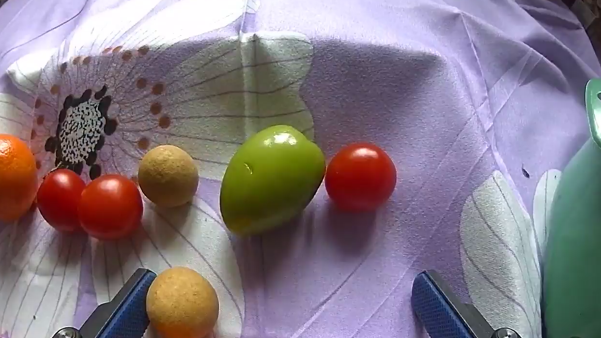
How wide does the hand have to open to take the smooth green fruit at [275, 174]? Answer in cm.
4
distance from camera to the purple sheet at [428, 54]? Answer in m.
0.13
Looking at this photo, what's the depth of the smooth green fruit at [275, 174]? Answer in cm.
10
